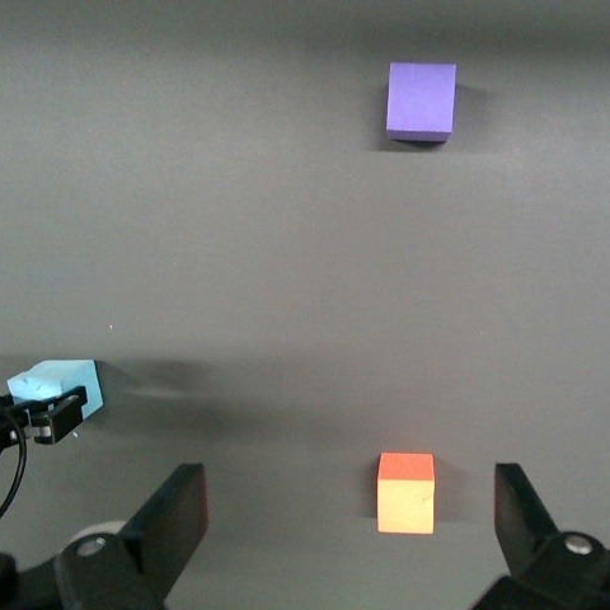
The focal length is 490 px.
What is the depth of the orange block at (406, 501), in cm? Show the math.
Real size ≈ 8.4 cm
Edges: (406, 454), (406, 533)
Size in pixels = 533 - 454 = 79 px
Distance from the camera = focal length * real size / size in pixels = 490 * 8.4 / 79 = 52.1 cm
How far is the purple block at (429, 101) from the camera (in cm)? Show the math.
Real size ≈ 6.0 cm
Edges: (388, 100), (452, 103)
Size in pixels = sqrt((452 - 388)^2 + (103 - 100)^2) = 64 px
Distance from the camera = focal length * real size / size in pixels = 490 * 6.0 / 64 = 45.9 cm
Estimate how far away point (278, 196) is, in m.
0.536
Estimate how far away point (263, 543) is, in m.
0.615
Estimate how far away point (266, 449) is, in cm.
59.1
